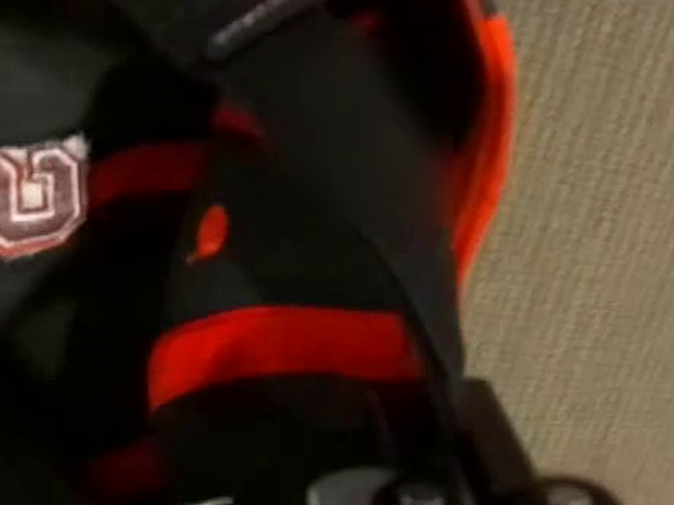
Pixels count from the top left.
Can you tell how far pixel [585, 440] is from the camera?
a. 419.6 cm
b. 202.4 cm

b. 202.4 cm

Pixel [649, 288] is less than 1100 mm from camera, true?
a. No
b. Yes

a. No

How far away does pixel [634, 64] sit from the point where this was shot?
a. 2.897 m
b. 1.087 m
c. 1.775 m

c. 1.775 m

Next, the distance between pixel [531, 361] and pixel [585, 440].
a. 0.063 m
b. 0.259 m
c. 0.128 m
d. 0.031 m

b. 0.259 m

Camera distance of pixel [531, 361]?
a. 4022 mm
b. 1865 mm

b. 1865 mm

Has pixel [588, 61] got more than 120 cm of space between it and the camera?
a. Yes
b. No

a. Yes

